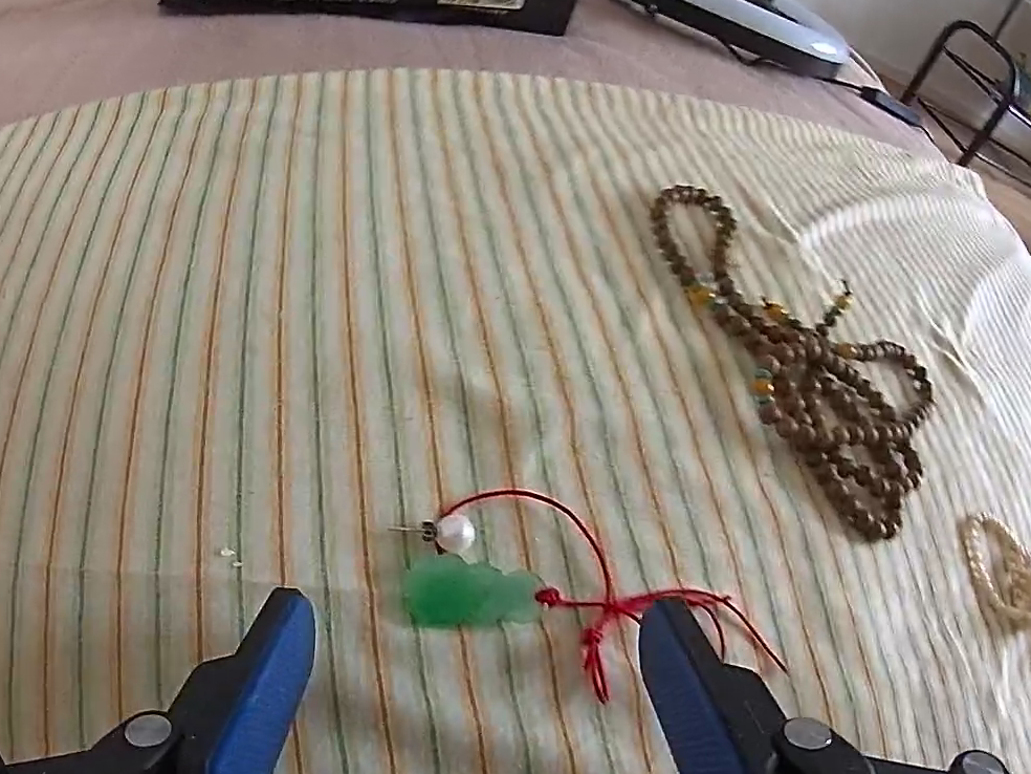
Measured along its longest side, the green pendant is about three centimetres.
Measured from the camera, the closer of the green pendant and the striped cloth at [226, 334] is the green pendant.
